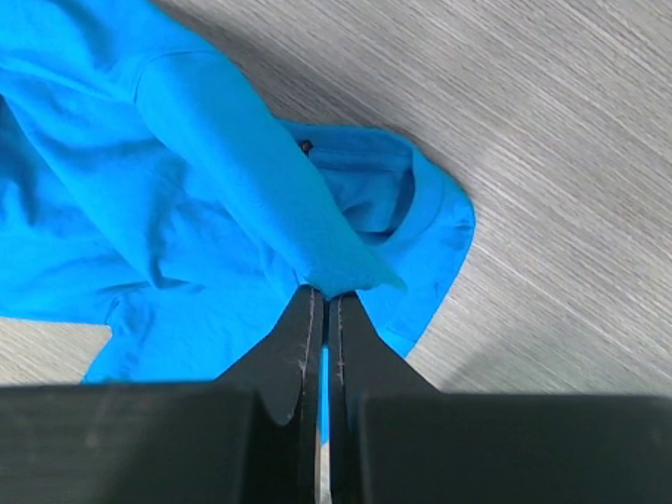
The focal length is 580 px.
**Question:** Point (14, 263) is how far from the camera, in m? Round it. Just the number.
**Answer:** 0.36

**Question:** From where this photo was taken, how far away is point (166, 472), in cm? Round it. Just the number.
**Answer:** 3

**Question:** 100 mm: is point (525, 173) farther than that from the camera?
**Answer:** Yes.

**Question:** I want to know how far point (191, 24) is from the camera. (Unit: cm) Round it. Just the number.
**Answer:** 30

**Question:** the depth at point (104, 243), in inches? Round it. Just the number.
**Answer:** 13

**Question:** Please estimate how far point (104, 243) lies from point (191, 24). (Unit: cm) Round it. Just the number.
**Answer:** 14

